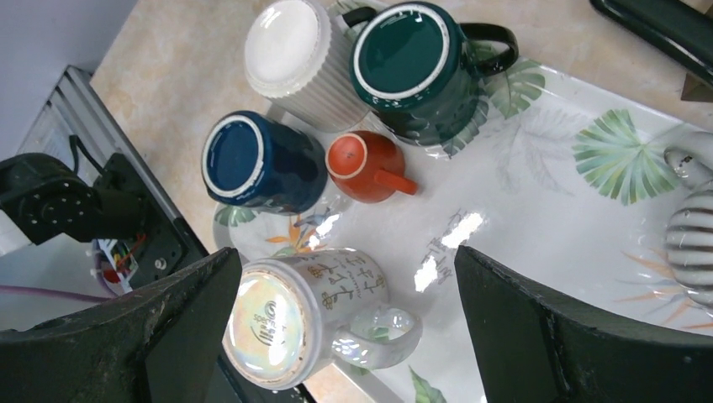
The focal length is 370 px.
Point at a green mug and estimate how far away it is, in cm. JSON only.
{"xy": [417, 67], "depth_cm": 24.4}
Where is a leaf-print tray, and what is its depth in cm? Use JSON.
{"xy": [557, 193], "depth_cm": 27.9}
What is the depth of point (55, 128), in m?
0.575
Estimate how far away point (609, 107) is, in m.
0.266
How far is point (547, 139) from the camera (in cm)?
28.5
